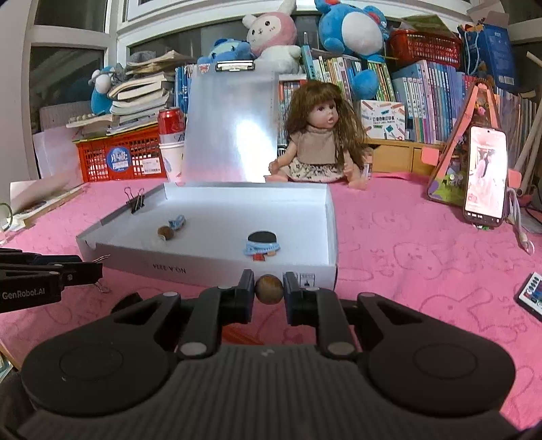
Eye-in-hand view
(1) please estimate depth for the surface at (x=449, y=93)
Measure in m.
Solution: 0.504 meters
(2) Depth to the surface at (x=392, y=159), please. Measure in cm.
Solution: 56.9 centimeters
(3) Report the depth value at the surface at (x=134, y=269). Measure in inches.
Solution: 9.4 inches
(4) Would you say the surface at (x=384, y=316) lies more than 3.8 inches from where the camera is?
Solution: no
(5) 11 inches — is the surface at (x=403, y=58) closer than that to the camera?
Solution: no
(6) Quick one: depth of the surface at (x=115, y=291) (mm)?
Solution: 216 millimeters
